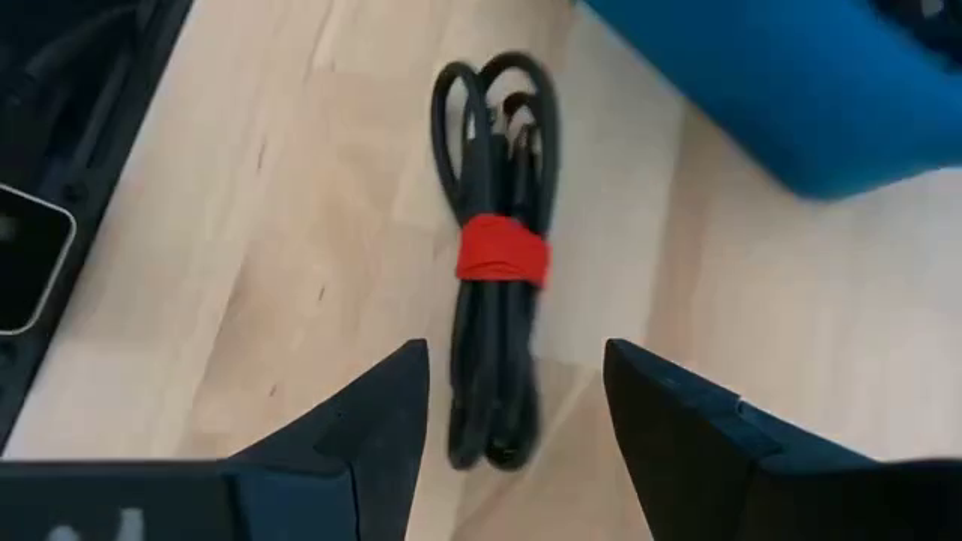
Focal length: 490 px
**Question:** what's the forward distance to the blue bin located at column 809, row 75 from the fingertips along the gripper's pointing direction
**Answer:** Around 39 mm forward.

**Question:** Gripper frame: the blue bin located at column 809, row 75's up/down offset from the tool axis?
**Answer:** Should be 60 mm up.

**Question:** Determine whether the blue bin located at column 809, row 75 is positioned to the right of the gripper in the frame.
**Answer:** Yes.

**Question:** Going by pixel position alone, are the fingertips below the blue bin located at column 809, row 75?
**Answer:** Yes.

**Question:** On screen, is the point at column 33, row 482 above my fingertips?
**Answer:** No.

